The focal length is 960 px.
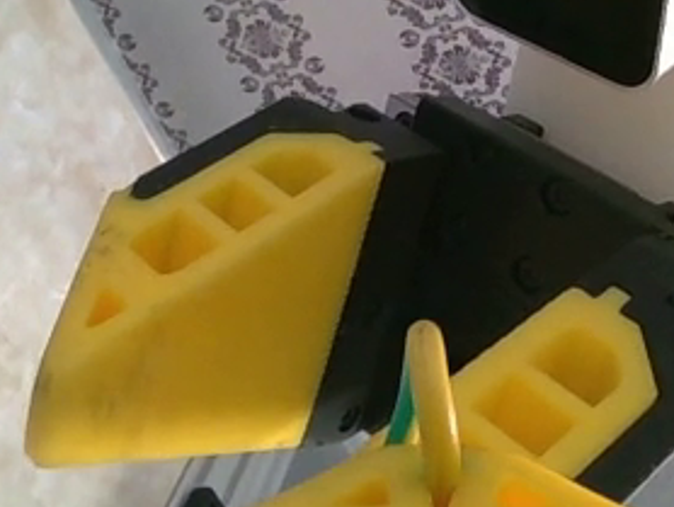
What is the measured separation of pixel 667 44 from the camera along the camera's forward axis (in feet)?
0.428

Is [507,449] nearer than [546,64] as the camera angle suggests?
Yes

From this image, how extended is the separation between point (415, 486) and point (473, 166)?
8.8 cm

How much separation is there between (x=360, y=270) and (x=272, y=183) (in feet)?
0.069

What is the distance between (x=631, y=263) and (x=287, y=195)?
5.2cm

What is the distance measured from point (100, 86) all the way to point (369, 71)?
18.6cm

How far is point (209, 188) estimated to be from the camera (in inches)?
5.77

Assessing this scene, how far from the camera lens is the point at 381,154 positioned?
15.4cm

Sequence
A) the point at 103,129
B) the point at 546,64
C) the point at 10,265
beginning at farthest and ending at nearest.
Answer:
the point at 103,129, the point at 10,265, the point at 546,64

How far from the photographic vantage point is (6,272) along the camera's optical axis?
0.544 meters

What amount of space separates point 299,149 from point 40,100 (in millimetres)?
472

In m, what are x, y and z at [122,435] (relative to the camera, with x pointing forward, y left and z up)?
(0.138, 0.029, -0.025)

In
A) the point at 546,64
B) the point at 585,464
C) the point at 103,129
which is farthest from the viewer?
the point at 103,129

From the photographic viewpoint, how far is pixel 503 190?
0.161m

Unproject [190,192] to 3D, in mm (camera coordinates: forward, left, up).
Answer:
(146, 22, 9)

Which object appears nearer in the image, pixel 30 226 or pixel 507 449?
pixel 507 449

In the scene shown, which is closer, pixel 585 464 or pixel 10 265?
pixel 585 464

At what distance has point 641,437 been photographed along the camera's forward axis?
112 mm

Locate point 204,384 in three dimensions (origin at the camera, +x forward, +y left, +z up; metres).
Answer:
(0.146, 0.019, -0.019)

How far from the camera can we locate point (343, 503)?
3.25 inches

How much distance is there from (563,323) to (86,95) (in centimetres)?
54.4

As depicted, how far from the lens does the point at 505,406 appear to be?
11.9cm

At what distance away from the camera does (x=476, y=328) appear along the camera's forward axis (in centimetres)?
17.1
